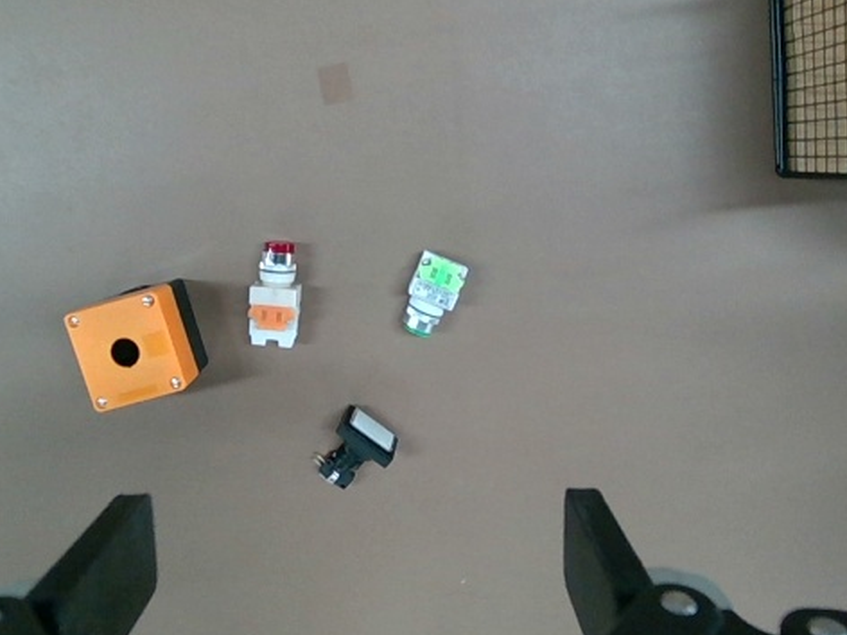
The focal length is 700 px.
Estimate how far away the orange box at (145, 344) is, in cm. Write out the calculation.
True span ~ 8.9 cm
Opposite edges: (80, 364), (199, 328)
Span in the image = sqrt((199 - 80)**2 + (364 - 328)**2) = 124 px
Distance = focal length * true span / span in the image = 700 * 8.9 / 124 = 50.2 cm
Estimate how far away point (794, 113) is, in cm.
54.6
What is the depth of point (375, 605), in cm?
59.9
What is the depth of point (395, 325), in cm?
57.0
